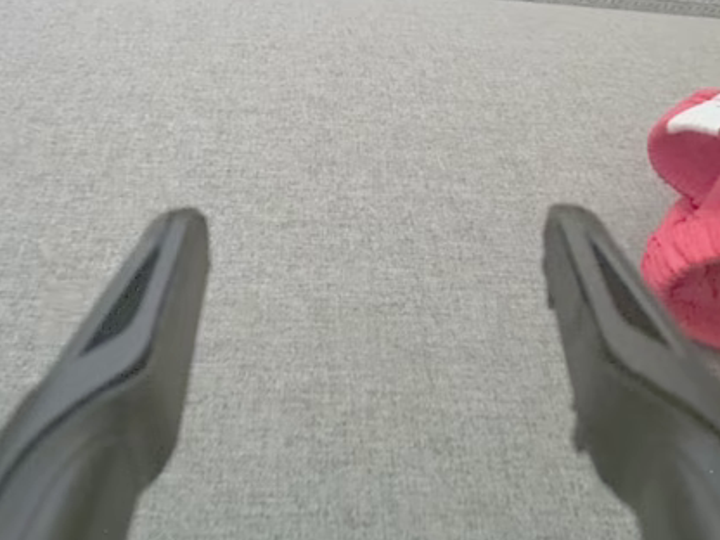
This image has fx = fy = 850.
Depth to point [662, 352], please.
~8 centimetres
How far are point [620, 44] and point [225, 488] from each other?
~31 centimetres
What is the direct line distance between point [295, 483] and point [662, 352]?
~13 centimetres
From this vantage point, how far off is point [295, 483]?
~20 centimetres
In this picture, how far from the camera is point [284, 288]?
~24 centimetres
I'm trying to tell which is farther from the camera, point [225, 488] or point [620, 44].
point [620, 44]
Where along the depth axis is point [64, 438], counting from the camera?
~7 centimetres
